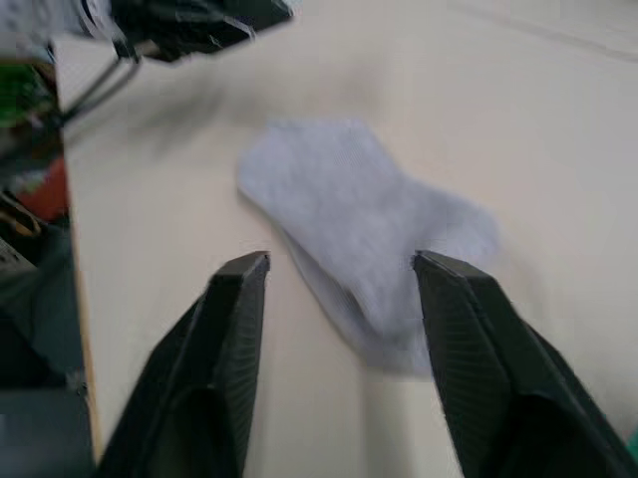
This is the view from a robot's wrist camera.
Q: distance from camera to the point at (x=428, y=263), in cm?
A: It's 9.3 centimetres away.
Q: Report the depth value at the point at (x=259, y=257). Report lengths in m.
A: About 0.102 metres.
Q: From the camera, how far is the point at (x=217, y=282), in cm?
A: Roughly 7.6 centimetres.
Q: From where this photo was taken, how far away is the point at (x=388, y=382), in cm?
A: Close to 16.4 centimetres.
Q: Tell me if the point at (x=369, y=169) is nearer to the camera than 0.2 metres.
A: nope
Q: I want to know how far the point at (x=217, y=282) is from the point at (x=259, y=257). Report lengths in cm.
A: Roughly 2.7 centimetres.
